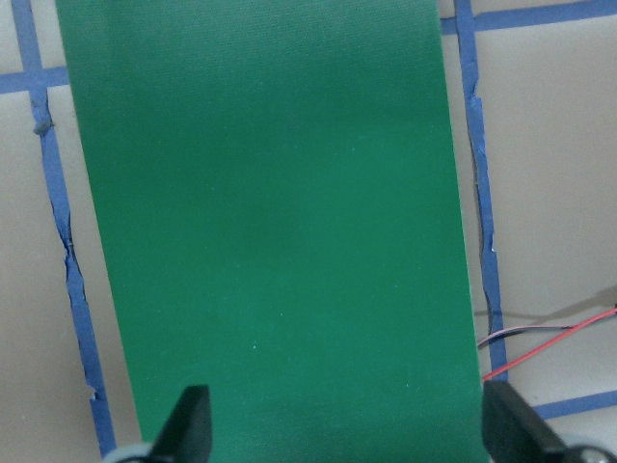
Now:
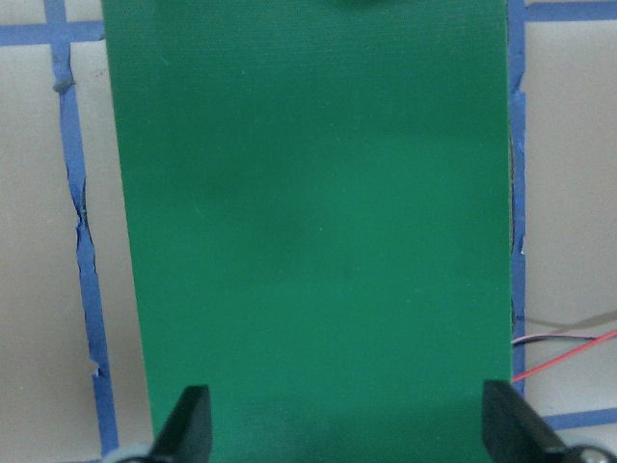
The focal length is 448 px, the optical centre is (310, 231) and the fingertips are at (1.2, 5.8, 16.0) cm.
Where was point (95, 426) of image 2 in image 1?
[96, 450]
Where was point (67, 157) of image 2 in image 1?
[52, 195]
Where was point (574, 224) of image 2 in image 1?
[540, 219]
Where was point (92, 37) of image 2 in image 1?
[66, 81]
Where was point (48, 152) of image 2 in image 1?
[33, 191]
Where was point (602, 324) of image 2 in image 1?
[576, 313]
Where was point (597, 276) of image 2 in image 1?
[567, 267]
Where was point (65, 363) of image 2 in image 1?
[62, 390]
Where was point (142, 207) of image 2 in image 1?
[114, 223]
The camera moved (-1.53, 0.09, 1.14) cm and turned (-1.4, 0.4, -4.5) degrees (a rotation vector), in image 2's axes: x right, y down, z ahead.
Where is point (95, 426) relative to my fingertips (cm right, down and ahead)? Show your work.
Same point in image 1: (96, 450)
Lens distortion: small, but there's too little parallax to triangulate reliably
Depth by eye: about 25.4 cm
Right of the camera = (x - centre x) * depth / focal length = (95 - 310) * 25.4 / 448 = -12.2 cm
Down from the camera = (y - centre y) * depth / focal length = (426 - 231) * 25.4 / 448 = 11.1 cm
From the fingertips = (right, down, depth) - fingertips = (-12.2, 11.1, 25.4) - (1.2, 5.8, 16.0) = (-13.4, 5.3, 9.4) cm
Would the fingertips close on that exact spot? no
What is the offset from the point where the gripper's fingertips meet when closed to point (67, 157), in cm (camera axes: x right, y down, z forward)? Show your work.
Same point in image 1: (52, 195)
Lens distortion: small
Corrected for the turn = (52, 195) rotated by (1.4, -0.4, 4.5) degrees = (51, 163)
Parallax in x = 51 - 67 = -16 px
Pixels from centre = 51 - 310 = -259 px
Depth = (focal length * move right - pixels from centre * move ahead) / parallax = (448 * (-1.53) - (-259) * 1.14) / (-16) = (-685.44 - (-295.26)) / (-16) = -390.18 / (-16) = 24.4 cm
Right of the camera = (x - centre x) * depth / focal length = (67 - 310) * 24.4 / 448 = -13.2 cm
Down from the camera = (y - centre y) * depth / focal length = (157 - 231) * 24.4 / 448 = -4.0 cm
From the fingertips = (right, down, depth) - fingertips = (-13.2, -4.0, 24.4) - (1.2, 5.8, 16.0) = (-14.4, -9.8, 8.4) cm
Would the fingertips close on that exact spot? no
